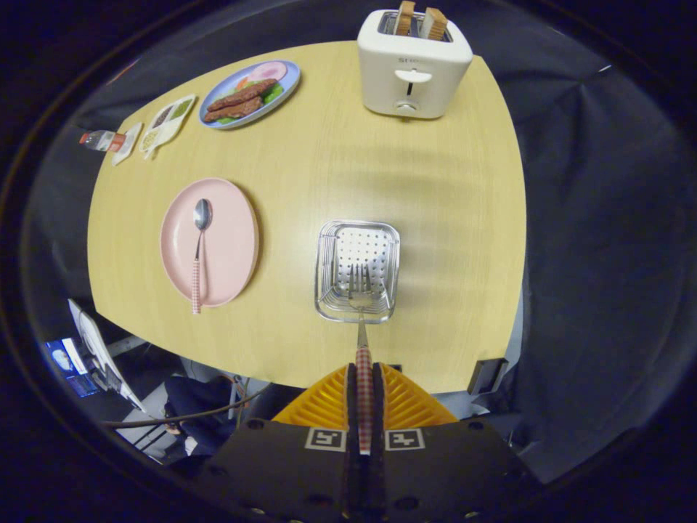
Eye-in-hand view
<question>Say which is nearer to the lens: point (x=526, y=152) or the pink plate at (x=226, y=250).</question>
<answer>the pink plate at (x=226, y=250)</answer>
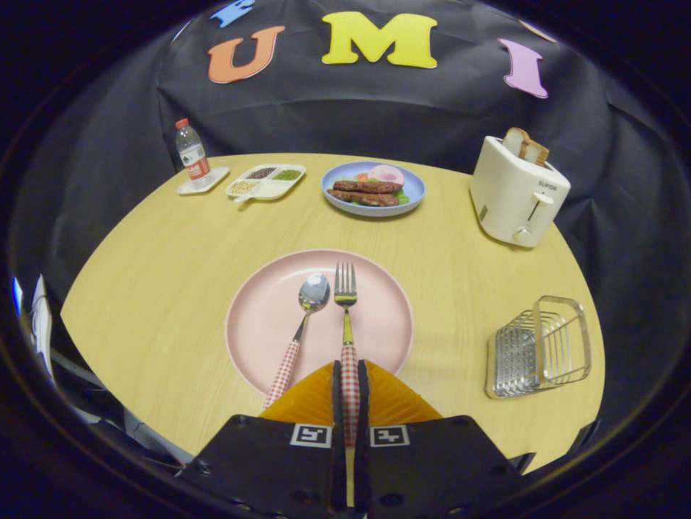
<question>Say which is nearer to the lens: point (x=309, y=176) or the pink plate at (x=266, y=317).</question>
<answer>the pink plate at (x=266, y=317)</answer>
